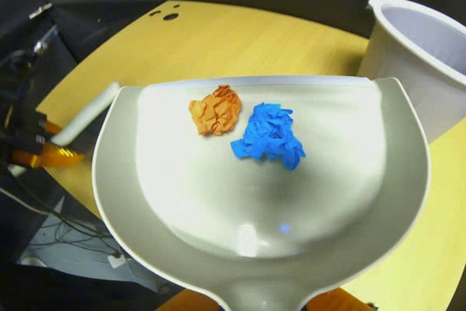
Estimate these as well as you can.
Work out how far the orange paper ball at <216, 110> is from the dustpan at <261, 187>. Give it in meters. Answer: Approx. 0.065 m.
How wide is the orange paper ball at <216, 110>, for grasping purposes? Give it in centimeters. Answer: Approx. 3.6 cm.
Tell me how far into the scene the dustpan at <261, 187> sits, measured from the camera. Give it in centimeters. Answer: Approx. 15.3 cm.
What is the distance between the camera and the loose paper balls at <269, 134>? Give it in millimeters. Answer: Approx. 157 mm.
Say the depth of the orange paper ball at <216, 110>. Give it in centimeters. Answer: Approx. 16.1 cm.
